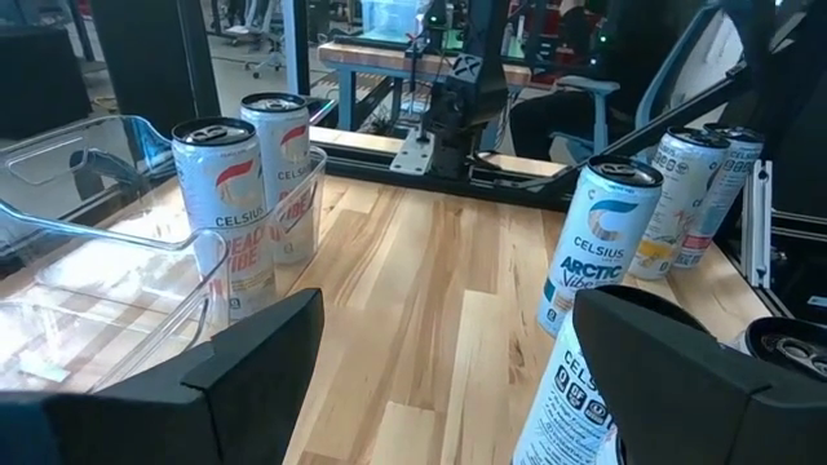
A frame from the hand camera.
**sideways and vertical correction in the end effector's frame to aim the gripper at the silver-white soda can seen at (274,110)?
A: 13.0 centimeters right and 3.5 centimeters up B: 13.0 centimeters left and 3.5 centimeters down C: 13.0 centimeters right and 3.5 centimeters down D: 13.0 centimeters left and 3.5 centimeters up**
D: 13.0 centimeters left and 3.5 centimeters up

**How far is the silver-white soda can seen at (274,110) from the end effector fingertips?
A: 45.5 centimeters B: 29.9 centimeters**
B: 29.9 centimeters

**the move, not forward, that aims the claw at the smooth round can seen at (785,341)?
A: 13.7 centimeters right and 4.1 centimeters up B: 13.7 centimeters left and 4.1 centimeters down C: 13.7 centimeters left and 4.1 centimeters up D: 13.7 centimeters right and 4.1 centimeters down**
D: 13.7 centimeters right and 4.1 centimeters down

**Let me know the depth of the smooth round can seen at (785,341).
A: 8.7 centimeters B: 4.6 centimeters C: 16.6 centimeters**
C: 16.6 centimeters

